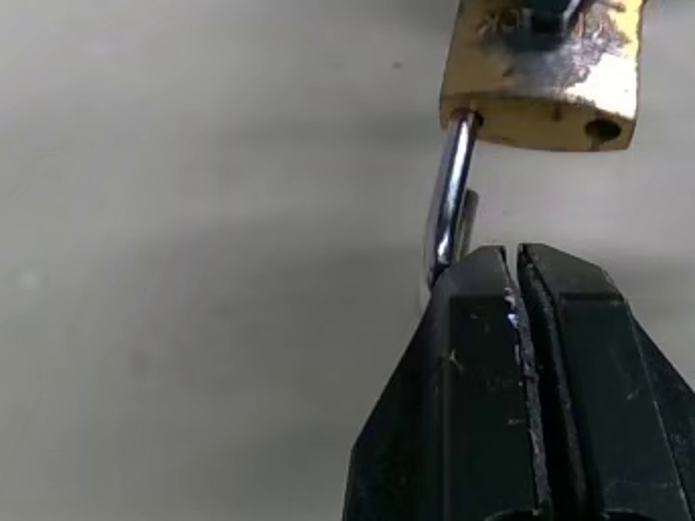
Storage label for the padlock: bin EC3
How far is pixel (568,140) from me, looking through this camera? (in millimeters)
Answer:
102
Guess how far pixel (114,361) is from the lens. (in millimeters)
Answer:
192
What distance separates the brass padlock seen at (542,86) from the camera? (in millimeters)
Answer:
95
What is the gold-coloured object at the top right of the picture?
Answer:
It is a brass padlock.
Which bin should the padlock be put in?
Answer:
The padlock should go in bin EC3.
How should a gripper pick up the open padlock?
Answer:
Grip its metal body firmly from opposite sides.
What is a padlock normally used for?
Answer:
Securing things such as gates or lockers.
